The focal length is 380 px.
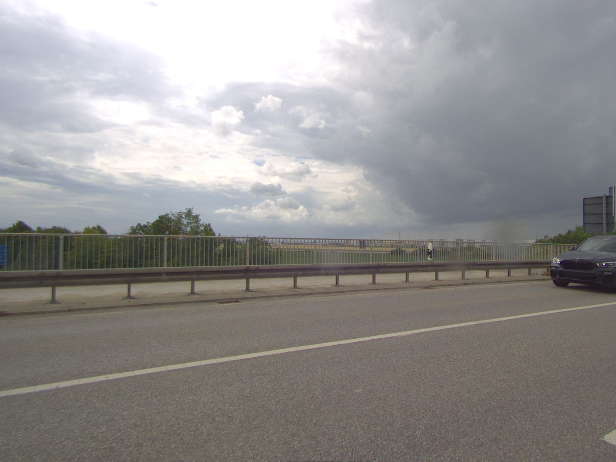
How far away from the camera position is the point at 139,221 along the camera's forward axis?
47006 mm

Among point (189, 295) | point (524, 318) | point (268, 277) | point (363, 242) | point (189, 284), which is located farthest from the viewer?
point (363, 242)

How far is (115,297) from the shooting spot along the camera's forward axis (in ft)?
26.2

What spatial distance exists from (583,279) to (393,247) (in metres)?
6.55

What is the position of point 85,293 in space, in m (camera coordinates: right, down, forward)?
(-4.73, 1.29, 8.38)

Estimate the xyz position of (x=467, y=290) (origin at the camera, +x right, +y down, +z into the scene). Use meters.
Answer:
(4.43, 1.58, 10.23)

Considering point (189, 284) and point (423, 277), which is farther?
point (423, 277)

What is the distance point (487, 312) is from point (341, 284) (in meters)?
4.24

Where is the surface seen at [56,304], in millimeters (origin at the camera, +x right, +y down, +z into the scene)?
(-4654, 1313, 7324)

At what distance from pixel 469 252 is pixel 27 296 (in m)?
16.2

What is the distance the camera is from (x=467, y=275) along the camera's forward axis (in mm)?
13384

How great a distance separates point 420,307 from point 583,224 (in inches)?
1202

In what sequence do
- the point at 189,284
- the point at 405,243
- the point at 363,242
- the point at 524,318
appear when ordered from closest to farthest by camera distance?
the point at 524,318 → the point at 189,284 → the point at 363,242 → the point at 405,243

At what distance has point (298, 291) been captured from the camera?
9.29m

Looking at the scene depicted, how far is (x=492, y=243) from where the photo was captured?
60.1 feet

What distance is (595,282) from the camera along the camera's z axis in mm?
12659

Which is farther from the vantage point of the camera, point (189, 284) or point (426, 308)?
point (189, 284)

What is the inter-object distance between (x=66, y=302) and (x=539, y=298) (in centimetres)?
1037

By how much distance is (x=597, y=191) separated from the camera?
2846 centimetres

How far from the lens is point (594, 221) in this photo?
96.3 feet

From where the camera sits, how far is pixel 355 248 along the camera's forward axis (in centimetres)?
1453

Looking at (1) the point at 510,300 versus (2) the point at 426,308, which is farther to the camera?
(1) the point at 510,300

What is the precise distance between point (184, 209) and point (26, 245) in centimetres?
3031
